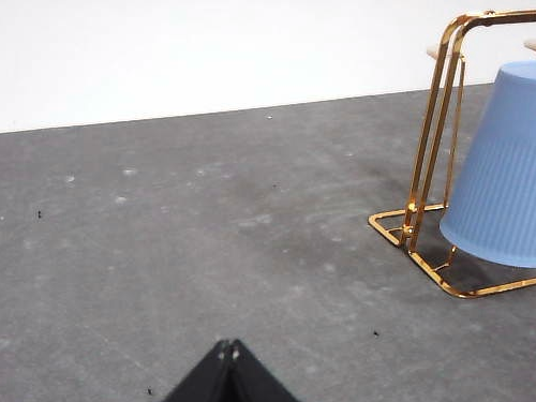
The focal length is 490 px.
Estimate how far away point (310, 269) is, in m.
0.370
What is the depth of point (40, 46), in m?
0.625
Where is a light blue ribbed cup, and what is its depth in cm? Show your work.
Pixel: (503, 217)
Edges: (501, 67), (501, 263)
Span in the image = 263 - 67 = 196 px
True span ≈ 11.4 cm
Distance = focal length × true span / span in the image = 490 × 11.4 / 196 = 28.5 cm
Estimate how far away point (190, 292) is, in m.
0.348
